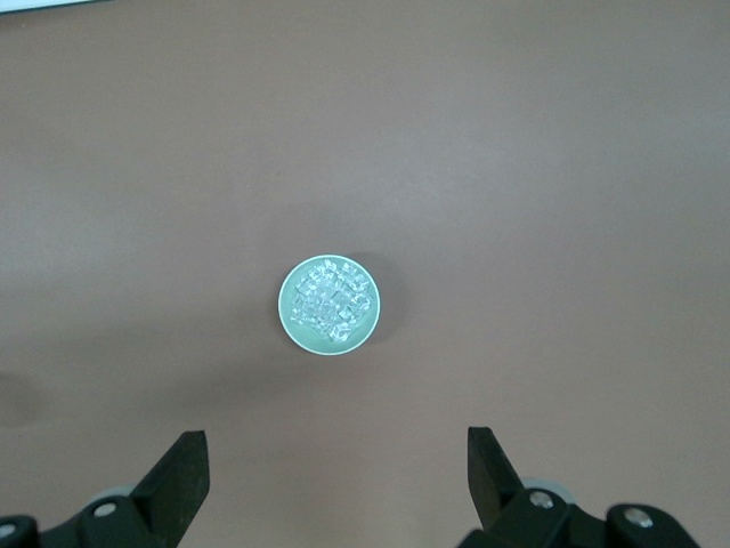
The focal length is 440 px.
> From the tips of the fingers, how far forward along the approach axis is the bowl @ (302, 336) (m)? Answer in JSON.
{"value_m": 0.436}
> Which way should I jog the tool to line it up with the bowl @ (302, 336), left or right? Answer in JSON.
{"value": "left"}
